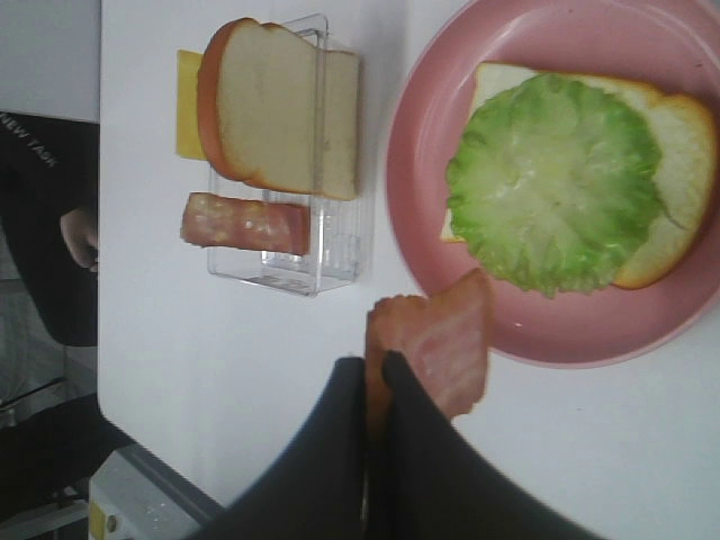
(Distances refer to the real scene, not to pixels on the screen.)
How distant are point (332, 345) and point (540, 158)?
0.23m

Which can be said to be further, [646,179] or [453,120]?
[453,120]

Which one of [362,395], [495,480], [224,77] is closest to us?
[495,480]

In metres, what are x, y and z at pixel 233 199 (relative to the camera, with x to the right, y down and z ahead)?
(-0.104, -0.041, 0.463)

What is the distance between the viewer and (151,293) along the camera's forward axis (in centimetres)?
65.1

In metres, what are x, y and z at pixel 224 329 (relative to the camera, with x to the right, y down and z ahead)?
(-0.132, 0.078, 0.547)

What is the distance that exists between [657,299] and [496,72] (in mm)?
144

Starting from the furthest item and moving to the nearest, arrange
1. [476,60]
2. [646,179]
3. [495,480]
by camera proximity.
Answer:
[476,60] > [646,179] > [495,480]

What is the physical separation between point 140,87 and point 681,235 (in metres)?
0.60

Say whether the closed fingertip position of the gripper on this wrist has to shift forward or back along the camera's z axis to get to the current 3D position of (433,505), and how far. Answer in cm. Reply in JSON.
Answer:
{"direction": "back", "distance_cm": 5.4}

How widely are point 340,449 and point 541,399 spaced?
0.881 feet

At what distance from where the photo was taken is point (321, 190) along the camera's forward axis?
0.38 metres

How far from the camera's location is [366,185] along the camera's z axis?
41.1 cm

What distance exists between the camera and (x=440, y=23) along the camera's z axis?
0.36m

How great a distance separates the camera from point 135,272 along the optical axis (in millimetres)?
678

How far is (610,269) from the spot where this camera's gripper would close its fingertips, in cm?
19.2

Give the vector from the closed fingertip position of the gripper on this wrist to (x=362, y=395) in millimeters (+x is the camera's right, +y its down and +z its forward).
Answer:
(0, -5, -20)

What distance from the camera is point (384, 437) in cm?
9.8

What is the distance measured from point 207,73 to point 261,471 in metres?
0.36

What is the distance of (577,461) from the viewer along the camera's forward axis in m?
0.31

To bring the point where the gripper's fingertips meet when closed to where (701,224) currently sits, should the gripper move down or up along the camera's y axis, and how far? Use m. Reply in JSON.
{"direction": "up", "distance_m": 0.042}

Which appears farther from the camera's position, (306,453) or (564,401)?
(564,401)

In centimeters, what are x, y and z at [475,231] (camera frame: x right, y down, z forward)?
(6.5, -1.0, 31.7)

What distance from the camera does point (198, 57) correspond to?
423mm

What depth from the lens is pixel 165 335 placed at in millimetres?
630

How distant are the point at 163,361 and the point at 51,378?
2.47 meters

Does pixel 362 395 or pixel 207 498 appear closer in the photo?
pixel 362 395
